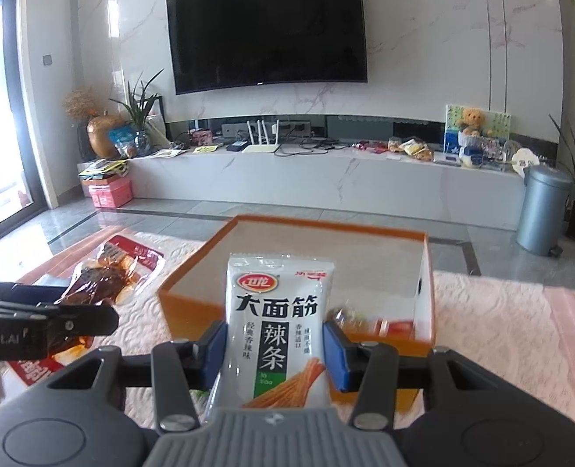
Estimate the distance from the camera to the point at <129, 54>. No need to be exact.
~193 cm
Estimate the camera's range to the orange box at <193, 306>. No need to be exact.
~33 cm
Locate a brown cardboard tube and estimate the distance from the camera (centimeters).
The camera can't see the brown cardboard tube from here.
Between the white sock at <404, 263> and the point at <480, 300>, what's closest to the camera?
This image doesn't seem to have a white sock in it.
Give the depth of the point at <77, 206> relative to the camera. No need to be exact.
~222 cm
